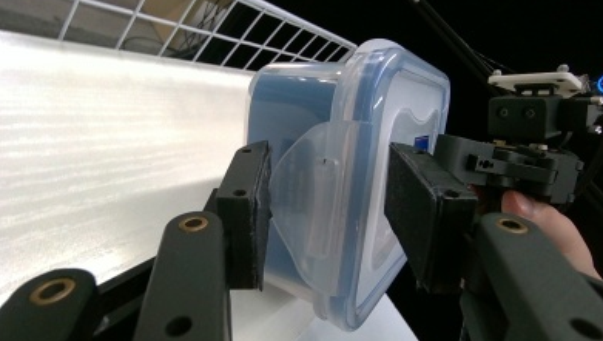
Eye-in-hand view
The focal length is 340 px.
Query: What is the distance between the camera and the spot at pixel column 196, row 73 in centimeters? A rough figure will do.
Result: 20 centimetres, roughly.
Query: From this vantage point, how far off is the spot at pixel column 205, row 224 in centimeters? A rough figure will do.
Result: I'd say 7 centimetres.
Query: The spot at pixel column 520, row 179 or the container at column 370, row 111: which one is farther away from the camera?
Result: It would be the spot at pixel column 520, row 179.
